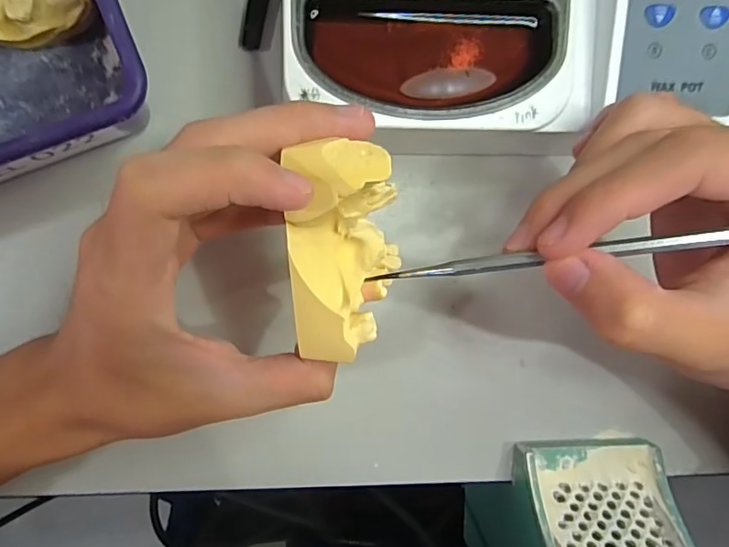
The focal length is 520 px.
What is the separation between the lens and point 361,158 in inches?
5.94

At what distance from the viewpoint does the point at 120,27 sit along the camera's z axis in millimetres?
184

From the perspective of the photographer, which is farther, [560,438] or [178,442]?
[560,438]

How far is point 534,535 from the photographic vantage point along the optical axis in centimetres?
25.5

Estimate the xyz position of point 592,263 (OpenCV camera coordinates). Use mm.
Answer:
(70, -3, 167)

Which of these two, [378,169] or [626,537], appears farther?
[626,537]

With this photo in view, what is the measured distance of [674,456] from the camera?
298 mm

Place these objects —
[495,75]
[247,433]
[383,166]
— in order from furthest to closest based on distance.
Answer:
[247,433] > [495,75] > [383,166]

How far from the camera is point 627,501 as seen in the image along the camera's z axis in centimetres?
26.8

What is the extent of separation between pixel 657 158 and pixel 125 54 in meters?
0.176

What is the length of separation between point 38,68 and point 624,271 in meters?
0.258

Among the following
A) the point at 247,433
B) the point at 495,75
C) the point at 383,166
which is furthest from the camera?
the point at 247,433

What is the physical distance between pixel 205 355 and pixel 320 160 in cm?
7.9

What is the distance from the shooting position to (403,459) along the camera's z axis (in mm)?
270

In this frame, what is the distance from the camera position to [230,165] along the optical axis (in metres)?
0.131

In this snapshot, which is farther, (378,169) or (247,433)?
(247,433)

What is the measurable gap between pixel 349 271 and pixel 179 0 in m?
0.161

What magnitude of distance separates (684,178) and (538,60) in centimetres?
9.7

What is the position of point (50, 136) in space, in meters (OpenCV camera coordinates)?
(-0.113, -0.049, 0.180)

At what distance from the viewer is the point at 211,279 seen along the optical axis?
25.3 cm

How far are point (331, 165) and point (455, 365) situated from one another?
0.160 m

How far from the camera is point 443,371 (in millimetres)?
274

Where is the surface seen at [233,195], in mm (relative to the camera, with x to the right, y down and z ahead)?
(-34, -20, 134)
